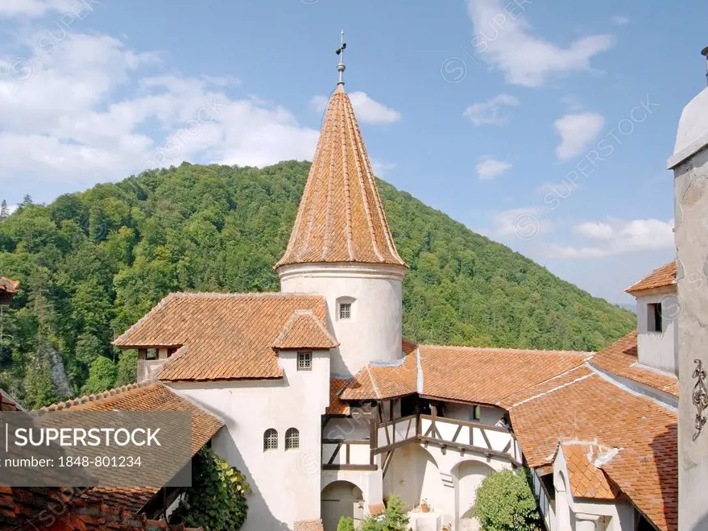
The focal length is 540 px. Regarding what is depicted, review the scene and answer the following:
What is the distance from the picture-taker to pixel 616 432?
930 cm

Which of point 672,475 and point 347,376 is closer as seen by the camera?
point 672,475

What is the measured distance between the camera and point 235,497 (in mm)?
13400

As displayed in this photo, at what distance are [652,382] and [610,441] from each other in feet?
8.40

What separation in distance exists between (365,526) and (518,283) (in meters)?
43.2

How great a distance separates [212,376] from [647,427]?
32.7ft

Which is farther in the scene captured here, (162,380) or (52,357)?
(52,357)

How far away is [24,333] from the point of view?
1704 inches

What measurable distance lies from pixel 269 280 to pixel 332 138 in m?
31.2

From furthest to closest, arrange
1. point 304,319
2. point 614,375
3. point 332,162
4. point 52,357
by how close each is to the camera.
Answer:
point 52,357 → point 332,162 → point 304,319 → point 614,375

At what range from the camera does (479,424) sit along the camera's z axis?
1648cm

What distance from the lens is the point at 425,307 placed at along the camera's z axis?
48.3m

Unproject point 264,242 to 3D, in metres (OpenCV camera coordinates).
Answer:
(-8.58, -2.25, 52.21)

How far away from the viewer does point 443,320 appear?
46982 millimetres

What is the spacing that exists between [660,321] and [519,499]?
5794 millimetres

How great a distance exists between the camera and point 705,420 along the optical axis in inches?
184

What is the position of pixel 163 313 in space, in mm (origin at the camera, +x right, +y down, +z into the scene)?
(-5549, 1388, 15960)

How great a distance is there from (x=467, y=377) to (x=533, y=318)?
3369 cm

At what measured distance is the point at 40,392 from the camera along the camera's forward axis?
3625cm

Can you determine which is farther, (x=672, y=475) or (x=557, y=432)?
(x=557, y=432)

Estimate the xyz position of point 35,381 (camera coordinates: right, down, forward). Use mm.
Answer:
(-21200, 7714, 36581)

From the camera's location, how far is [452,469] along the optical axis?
17.3 metres

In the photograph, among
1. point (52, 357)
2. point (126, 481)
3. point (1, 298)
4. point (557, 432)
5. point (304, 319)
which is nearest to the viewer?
point (1, 298)
